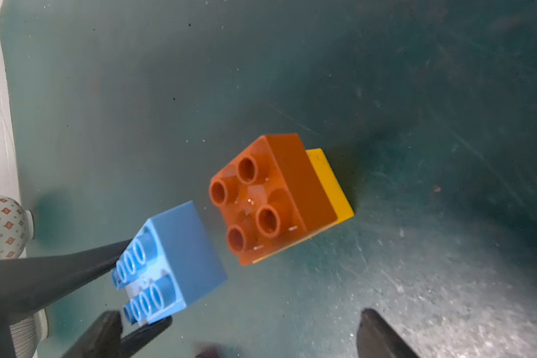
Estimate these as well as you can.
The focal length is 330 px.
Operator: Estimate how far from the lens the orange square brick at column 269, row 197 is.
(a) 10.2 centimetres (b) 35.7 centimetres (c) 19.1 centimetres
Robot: (a) 10.2 centimetres
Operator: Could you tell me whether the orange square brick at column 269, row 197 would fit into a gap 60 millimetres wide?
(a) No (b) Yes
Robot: (b) Yes
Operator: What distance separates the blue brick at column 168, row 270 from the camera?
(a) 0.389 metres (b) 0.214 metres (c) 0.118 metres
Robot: (c) 0.118 metres
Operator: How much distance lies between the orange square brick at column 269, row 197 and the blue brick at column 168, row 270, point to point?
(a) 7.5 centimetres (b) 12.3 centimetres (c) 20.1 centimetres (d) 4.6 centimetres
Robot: (d) 4.6 centimetres
